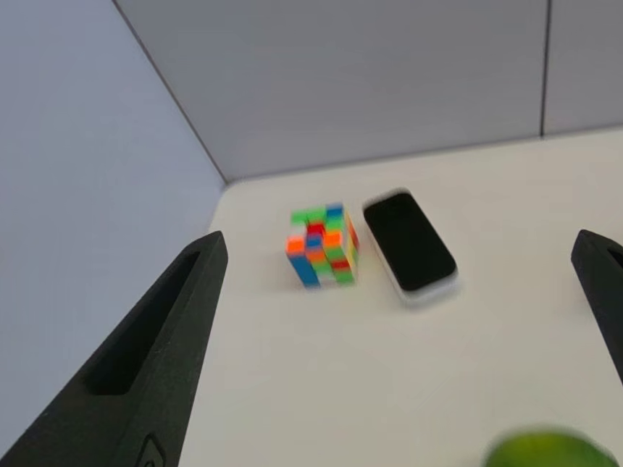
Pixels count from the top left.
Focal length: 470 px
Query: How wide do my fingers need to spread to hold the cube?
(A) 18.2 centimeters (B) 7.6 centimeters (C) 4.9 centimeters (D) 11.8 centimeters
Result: B
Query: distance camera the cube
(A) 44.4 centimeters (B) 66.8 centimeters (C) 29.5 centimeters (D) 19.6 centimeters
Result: A
